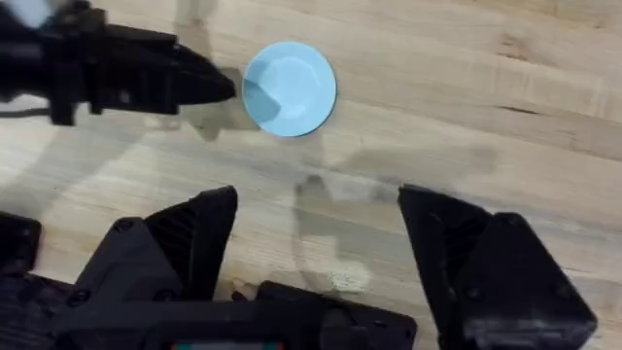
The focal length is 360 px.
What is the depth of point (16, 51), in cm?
21.7
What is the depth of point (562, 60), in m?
0.42
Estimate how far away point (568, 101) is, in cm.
42.0
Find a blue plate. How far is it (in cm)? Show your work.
Position in the image: (289, 87)
Opposite edges: (241, 89), (336, 89)
Apparent span = 336 − 241 = 95 px
Actual span ≈ 11.6 cm
Depth = focal length × actual span / apparent span = 360 × 11.6 / 95 = 44.0 cm
